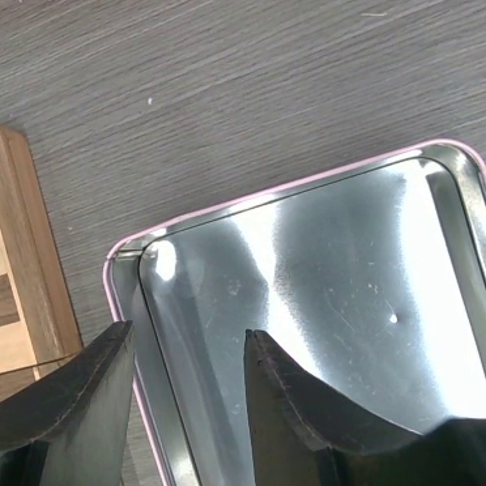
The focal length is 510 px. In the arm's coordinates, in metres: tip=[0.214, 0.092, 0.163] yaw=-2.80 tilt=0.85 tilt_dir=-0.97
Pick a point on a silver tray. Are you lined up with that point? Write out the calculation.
Silver tray: pixel (339, 305)
Spot straight below the gripper: (263, 294)
Error right in the picture ~ 0.042 m
Error up in the picture ~ -0.004 m
Picture right, in the arm's axes = (cos(yaw), sin(yaw)) = (cos(-2.80), sin(-2.80)) = (-0.942, -0.335)
Picture up, in the arm's axes = (-sin(yaw), cos(yaw)) = (0.335, -0.942)
Move = error right * picture right + error up * picture up = 0.042 * (-0.942, -0.335) + (-0.004) * (0.335, -0.942) = (-0.041, -0.010) m
New position = tip + move = (0.214, 0.092) + (-0.041, -0.010) = (0.173, 0.082) m
Length of the move = sqrt((-0.041)**2 + (-0.010)**2) = 0.042 m
Lined up (within 0.02 m)? 0.042 >= 0.02, so no
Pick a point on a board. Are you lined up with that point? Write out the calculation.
Board: pixel (22, 239)
Spot straight below the gripper: (263, 294)
Error right in the picture ~ -0.137 m
Error up in the picture ~ 0.030 m
Picture right, in the arm's axes = (cos(yaw), sin(yaw)) = (cos(-2.80), sin(-2.80)) = (-0.942, -0.335)
Picture up, in the arm's axes = (-sin(yaw), cos(yaw)) = (0.335, -0.942)
Move = error right * picture right + error up * picture up = -0.137 * (-0.942, -0.335) + 0.030 * (0.335, -0.942) = (0.139, 0.018) m
New position = tip + move = (0.214, 0.092) + (0.139, 0.018) = (0.353, 0.110) m
Length of the move = sqrt(0.139**2 + 0.018**2) = 0.140 m
Lined up (within 0.02 m)? 0.140 >= 0.02, so no
